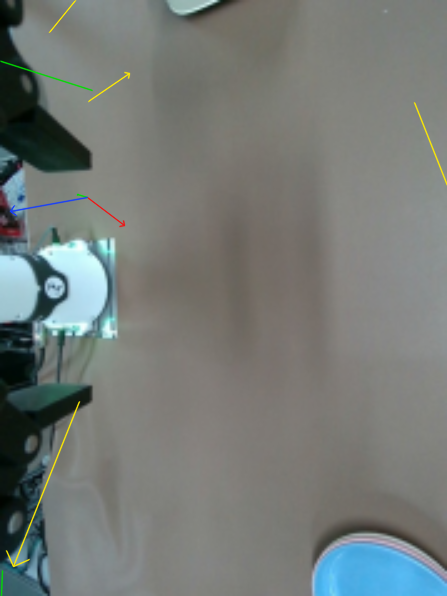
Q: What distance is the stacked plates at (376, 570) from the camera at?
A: About 0.487 metres.
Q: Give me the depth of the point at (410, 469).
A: About 0.470 metres.
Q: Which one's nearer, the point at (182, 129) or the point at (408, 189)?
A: The point at (408, 189).
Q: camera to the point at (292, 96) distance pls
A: About 0.508 metres.
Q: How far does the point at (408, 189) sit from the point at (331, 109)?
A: About 0.152 metres.
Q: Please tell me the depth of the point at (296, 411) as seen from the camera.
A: About 0.538 metres.
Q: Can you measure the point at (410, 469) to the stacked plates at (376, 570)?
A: About 0.150 metres.
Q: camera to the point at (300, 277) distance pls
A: About 0.521 metres.
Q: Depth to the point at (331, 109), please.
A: About 0.485 metres.
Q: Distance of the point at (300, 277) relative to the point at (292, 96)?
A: About 0.257 metres.
